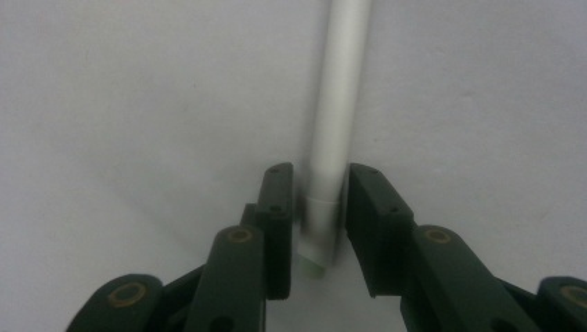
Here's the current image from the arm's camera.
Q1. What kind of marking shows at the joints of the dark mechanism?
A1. The joints show brownish, ring-shaped circles.

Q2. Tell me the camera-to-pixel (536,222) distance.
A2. 10.9 cm.

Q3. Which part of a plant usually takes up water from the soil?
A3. The roots

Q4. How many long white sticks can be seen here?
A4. There is one long white stick.

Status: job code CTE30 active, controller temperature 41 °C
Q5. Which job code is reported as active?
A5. CTE30

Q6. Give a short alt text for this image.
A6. White pen-like stick between gripper jaws

